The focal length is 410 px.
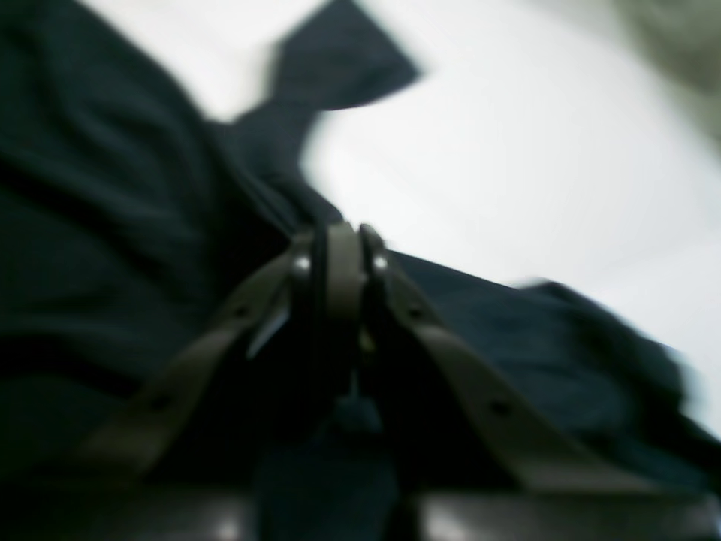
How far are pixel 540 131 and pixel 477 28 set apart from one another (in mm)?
128

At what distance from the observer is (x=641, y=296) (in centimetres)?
33.5

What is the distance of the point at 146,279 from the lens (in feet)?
0.574

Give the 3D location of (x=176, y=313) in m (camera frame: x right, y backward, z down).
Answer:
(-0.081, -0.174, 0.019)

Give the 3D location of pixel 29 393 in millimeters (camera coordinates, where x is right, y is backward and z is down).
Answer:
(-124, -142, 46)

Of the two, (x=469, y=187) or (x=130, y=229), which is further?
(x=469, y=187)

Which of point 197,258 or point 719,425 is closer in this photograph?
point 197,258

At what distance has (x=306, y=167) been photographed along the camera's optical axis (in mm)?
248

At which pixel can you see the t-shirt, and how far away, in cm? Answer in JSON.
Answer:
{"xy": [28, 188], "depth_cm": 17.0}

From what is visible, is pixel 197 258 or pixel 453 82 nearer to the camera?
pixel 197 258

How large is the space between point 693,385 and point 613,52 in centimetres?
42.3

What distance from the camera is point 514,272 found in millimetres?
286

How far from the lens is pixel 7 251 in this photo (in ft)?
0.519

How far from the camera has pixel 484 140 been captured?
340 mm

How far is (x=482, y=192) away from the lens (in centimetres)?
31.1

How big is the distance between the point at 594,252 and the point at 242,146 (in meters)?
0.279

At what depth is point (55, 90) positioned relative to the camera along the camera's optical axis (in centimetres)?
19.5

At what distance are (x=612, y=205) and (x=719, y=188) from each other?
0.690ft
